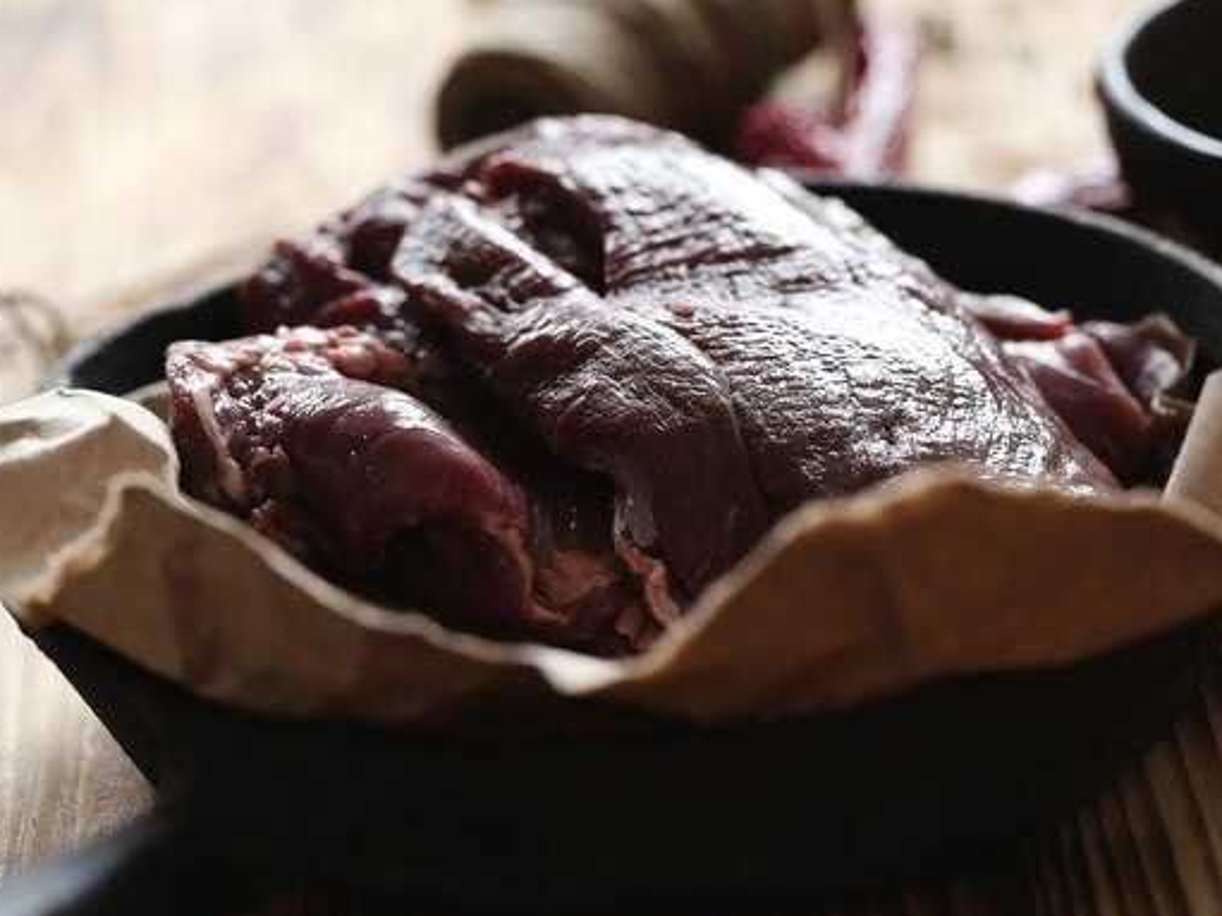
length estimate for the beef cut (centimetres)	17.0
